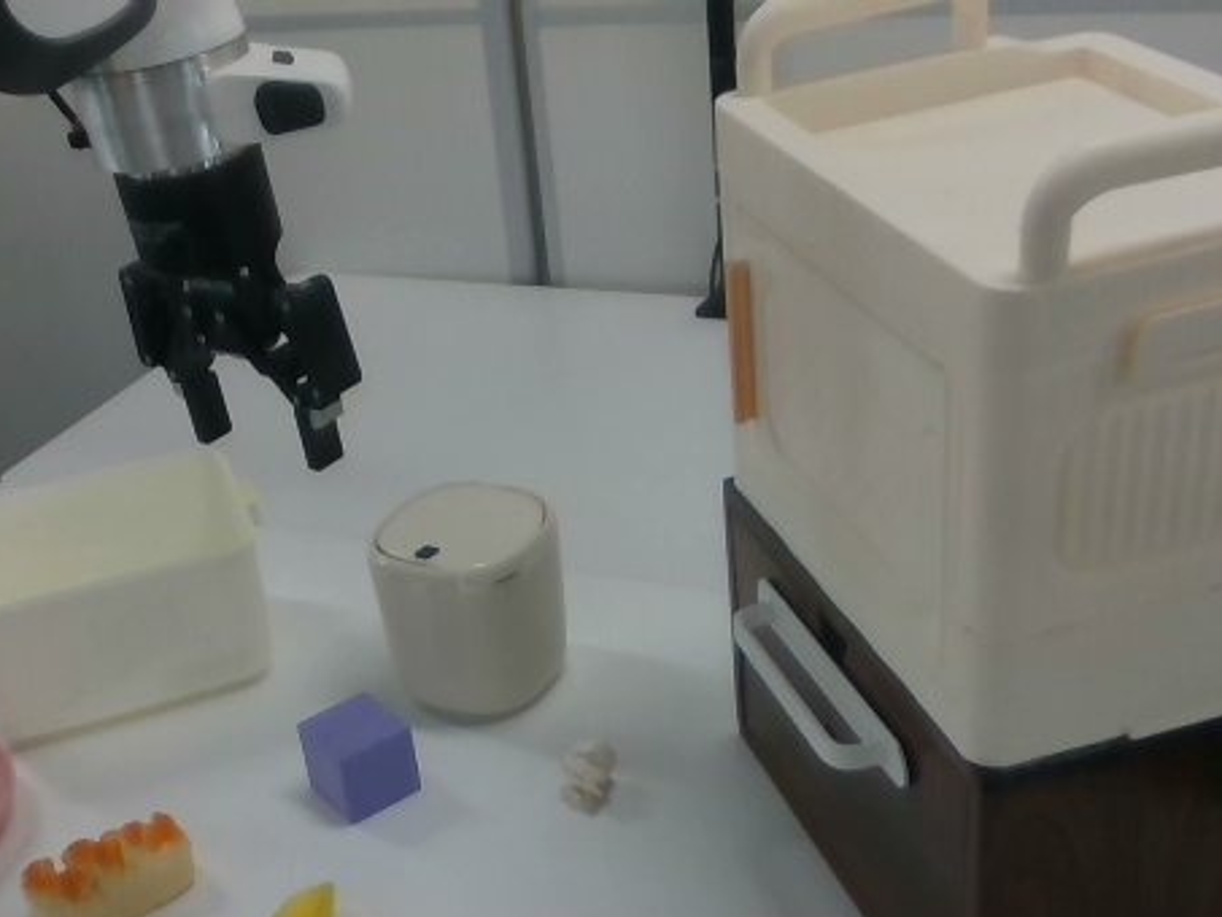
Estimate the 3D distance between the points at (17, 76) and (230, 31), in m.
0.124
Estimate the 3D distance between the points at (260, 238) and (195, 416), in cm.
13.3
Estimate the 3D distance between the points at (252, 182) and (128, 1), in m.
0.120
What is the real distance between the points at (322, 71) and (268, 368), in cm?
14.8
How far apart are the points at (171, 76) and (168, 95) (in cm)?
0.9
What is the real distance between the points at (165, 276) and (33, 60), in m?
0.148
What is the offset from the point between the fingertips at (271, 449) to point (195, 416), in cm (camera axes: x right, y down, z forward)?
-4.4, -1.9, 1.0
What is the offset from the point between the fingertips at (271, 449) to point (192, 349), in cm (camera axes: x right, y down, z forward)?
-4.0, -5.2, -1.8
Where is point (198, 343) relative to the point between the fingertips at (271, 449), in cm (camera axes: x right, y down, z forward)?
-3.8, -5.6, -1.5
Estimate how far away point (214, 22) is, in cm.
76.5
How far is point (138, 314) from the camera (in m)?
0.897
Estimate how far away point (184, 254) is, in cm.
81.0
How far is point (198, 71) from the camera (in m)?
0.764
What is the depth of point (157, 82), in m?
0.759
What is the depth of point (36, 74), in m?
0.696
